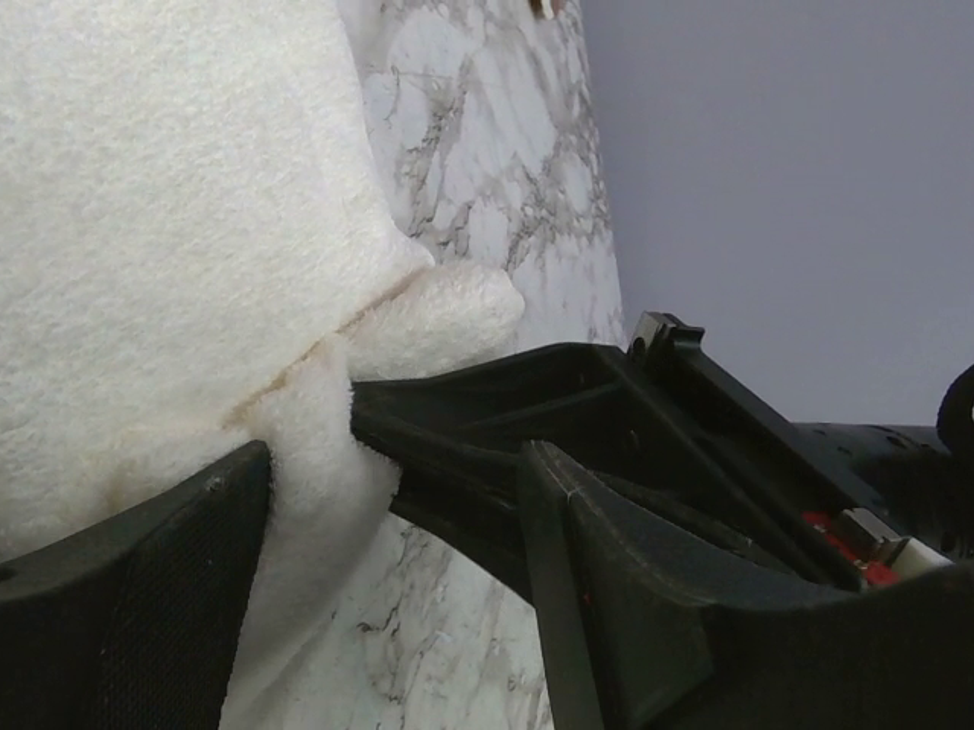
Prompt: Checking alignment with the fluffy towel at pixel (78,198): does the arm go left or right?
Response: left

Prompt: Along the approach vector, what's the offset from the TCP to the fluffy towel in centimeters?
Response: 2.1

